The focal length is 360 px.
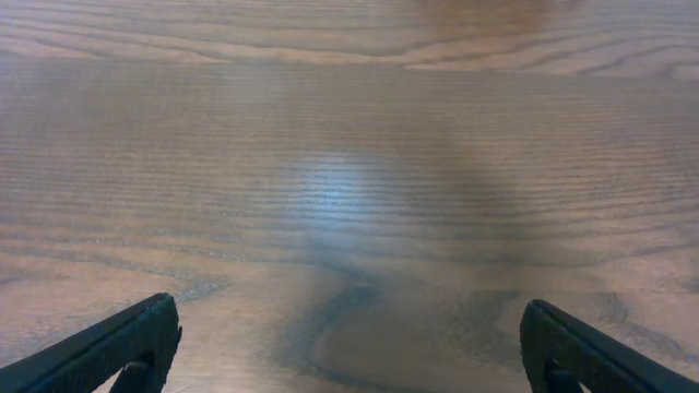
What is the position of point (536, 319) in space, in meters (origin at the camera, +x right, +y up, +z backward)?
(0.047, -0.031, -0.086)

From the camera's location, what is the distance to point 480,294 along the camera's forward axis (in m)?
0.190

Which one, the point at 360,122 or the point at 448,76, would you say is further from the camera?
the point at 448,76

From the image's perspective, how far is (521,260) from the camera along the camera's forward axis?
0.659 feet

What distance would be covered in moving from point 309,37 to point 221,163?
141 millimetres

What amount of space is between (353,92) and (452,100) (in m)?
0.075

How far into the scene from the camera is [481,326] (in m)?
0.182

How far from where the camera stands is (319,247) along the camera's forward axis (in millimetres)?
201

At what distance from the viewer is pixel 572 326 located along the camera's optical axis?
0.242 ft

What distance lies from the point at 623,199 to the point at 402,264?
0.498 ft

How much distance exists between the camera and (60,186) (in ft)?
0.715

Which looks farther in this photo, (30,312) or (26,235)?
(26,235)

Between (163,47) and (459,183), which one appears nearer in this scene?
(459,183)

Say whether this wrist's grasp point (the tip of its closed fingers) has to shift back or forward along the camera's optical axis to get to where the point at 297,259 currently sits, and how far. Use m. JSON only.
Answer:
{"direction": "forward", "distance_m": 0.103}

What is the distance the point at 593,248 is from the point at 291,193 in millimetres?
182

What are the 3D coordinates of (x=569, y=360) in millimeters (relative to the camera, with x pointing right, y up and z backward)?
(47, -35, -73)

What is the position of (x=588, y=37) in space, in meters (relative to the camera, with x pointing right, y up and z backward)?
(0.213, 0.139, -0.310)

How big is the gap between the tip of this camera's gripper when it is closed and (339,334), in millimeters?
90

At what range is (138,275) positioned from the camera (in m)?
0.190

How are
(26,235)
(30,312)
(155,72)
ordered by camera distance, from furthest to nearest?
1. (155,72)
2. (26,235)
3. (30,312)

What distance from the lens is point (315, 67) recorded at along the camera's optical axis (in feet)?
0.917

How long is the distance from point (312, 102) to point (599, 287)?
213mm

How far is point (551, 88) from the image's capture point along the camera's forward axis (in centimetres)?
27.4

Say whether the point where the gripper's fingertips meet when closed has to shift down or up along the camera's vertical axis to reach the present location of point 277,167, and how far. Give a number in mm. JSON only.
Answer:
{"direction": "up", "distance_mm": 53}

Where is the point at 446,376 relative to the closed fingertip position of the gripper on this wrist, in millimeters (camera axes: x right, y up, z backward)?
(48, -52, -75)

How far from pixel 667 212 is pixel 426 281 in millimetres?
164

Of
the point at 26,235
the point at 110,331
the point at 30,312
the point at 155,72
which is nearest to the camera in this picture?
the point at 110,331
